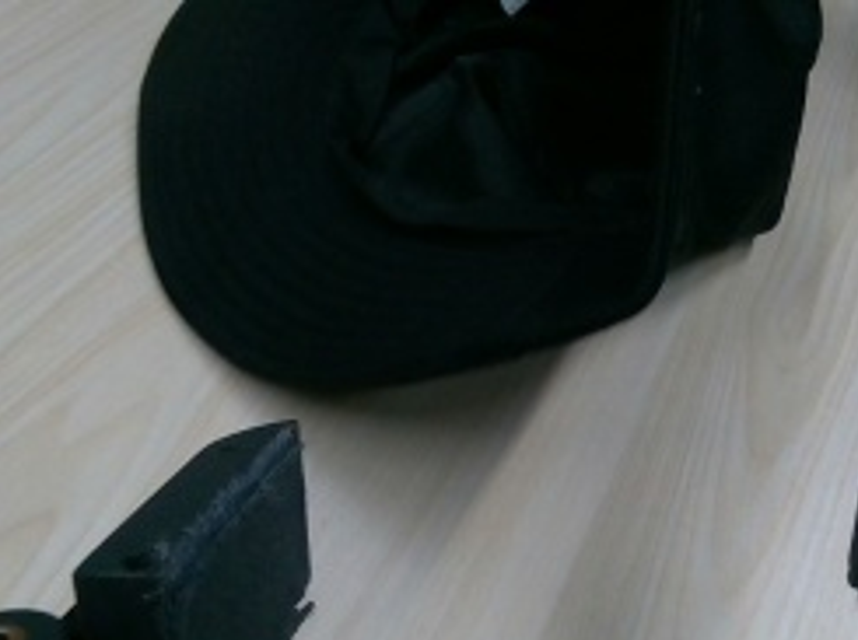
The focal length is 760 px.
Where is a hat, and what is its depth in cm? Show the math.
Position in the image: (439, 169)
Edges: (141, 194), (782, 194)
Size in the image = 782 - 141 = 641 px
Actual size ~ 22.4 cm
Distance from the camera = focal length * actual size / size in the image = 760 * 22.4 / 641 = 26.6 cm
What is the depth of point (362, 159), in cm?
28.2
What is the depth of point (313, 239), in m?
0.26
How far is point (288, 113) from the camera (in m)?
0.29
